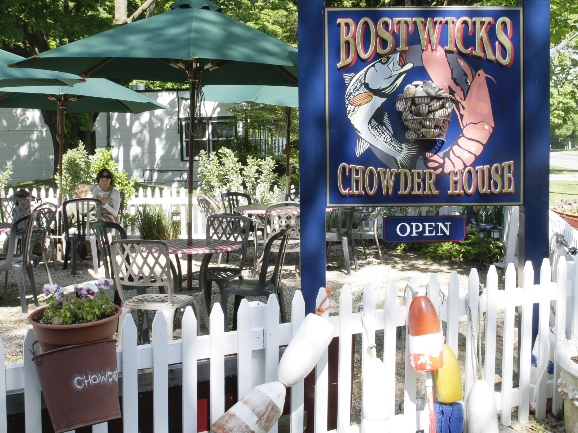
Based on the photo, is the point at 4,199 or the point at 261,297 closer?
the point at 261,297

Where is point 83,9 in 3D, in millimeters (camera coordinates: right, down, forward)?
(-5971, -6065, 21238)

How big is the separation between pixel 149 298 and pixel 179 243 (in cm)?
136

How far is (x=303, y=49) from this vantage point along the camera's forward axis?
181 inches

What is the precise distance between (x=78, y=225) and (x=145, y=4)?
13.3m

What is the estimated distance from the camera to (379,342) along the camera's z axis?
6357 mm

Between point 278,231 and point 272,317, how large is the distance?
159 inches

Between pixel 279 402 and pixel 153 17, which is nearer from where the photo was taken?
pixel 279 402

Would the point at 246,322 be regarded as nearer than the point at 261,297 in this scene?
Yes

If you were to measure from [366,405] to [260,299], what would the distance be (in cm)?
226

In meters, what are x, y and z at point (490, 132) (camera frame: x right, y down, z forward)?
(1.38, -0.58, 4.76)

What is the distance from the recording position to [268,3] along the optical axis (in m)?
27.3

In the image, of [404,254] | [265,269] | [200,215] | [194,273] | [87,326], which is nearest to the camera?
[87,326]

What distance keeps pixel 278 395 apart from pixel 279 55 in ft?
10.9

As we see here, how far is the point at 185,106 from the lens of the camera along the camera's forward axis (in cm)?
2507

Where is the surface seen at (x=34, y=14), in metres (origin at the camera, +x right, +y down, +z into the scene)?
(-6.70, -5.36, 19.29)

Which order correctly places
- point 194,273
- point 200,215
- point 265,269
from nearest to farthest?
1. point 265,269
2. point 194,273
3. point 200,215

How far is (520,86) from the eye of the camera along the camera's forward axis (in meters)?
4.74

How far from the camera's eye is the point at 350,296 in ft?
12.0

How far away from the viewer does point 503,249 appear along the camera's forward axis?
33.3ft

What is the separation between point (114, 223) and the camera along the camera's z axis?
682 cm

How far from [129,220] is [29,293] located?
99.9 inches

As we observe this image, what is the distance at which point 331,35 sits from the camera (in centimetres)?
469
